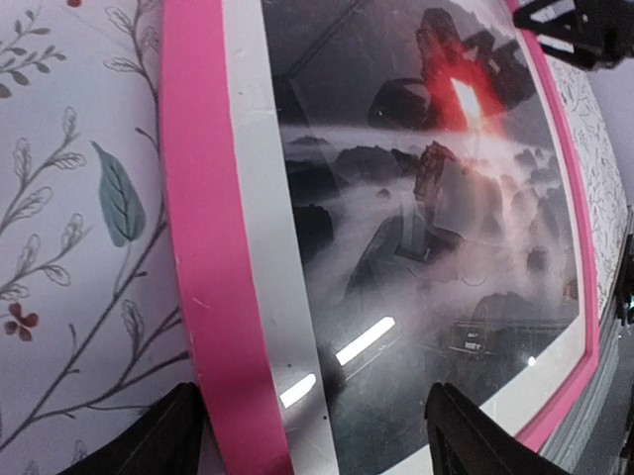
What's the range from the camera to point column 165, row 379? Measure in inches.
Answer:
It's about 3.7 inches away.
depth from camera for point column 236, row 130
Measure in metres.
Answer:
Looks like 0.113 metres.
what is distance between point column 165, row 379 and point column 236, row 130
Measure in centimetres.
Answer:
They're about 8.7 centimetres apart.
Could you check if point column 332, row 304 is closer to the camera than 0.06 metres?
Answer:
Nope.
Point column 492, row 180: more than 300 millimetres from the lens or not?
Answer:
Nope.
